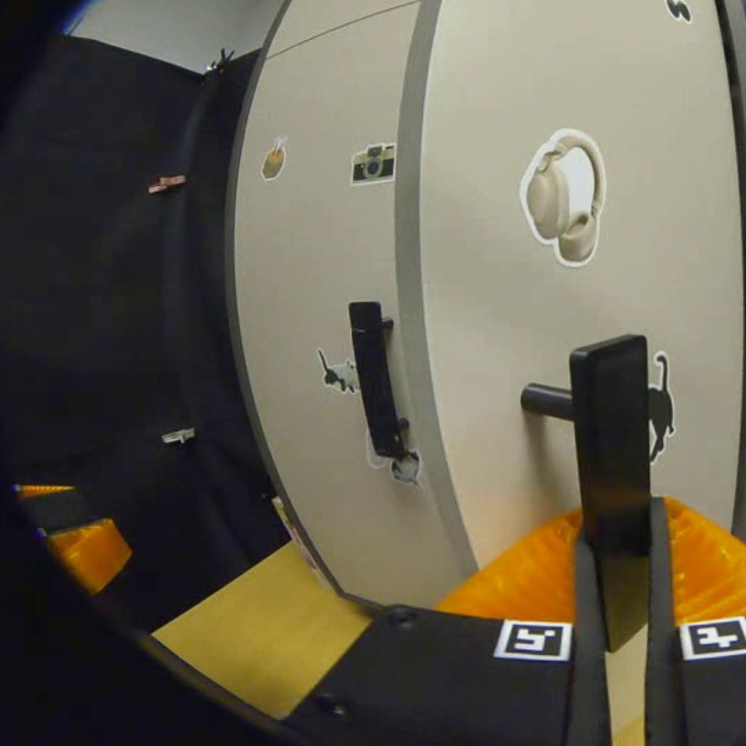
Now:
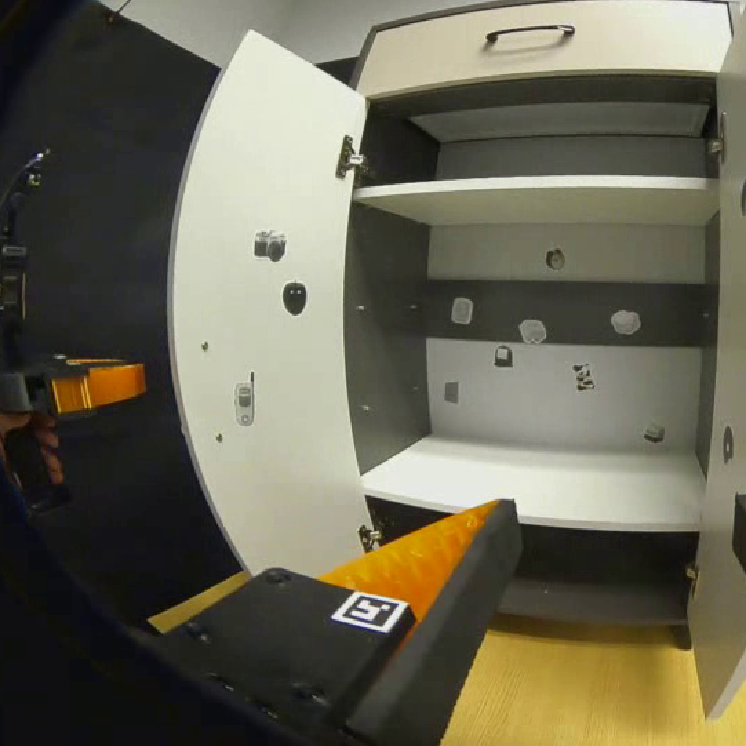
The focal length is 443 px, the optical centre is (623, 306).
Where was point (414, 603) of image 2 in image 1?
on the gripper
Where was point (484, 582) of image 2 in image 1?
on the gripper
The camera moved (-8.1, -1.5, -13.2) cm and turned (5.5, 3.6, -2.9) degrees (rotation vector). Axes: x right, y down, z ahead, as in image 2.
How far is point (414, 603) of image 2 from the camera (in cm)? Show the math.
Same point in image 1: it moves with the camera, so can't triangulate
Depth: about 7.4 cm
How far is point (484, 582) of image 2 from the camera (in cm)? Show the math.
Same point in image 1: it moves with the camera, so can't triangulate
Depth: about 9.8 cm
